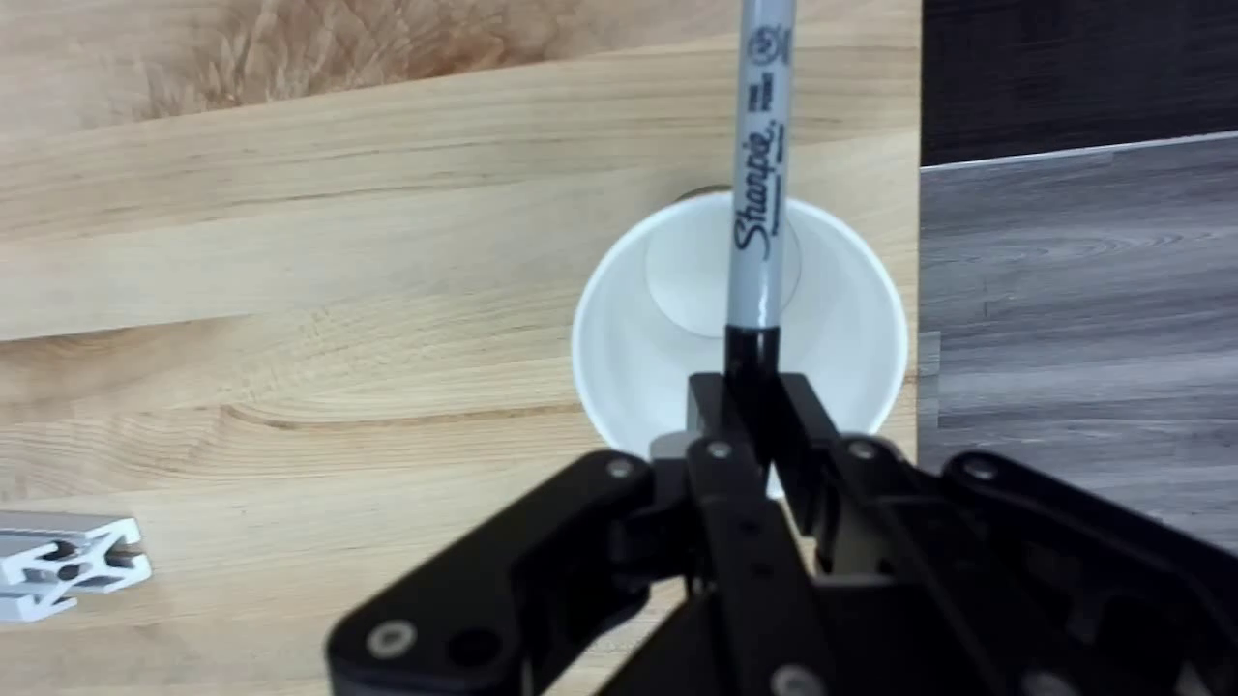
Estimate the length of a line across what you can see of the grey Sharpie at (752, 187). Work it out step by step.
Physical size ≈ 1.2 cm
Opposite edges: (733, 186), (786, 189)
Size in pixels = √((786 − 733)² + (189 − 186)²) = 53 px
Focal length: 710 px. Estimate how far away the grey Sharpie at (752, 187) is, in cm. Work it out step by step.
Distance = focal length × physical size ÷ size in pixels = 710 × 1.2 ÷ 53 = 16.1 cm
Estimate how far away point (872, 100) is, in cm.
26.2
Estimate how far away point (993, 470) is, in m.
0.119
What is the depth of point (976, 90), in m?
1.033
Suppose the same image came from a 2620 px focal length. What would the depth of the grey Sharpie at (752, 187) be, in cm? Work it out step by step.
Distance = focal length × physical size ÷ size in pixels = 2620 × 1.2 ÷ 53 = 59.3 cm
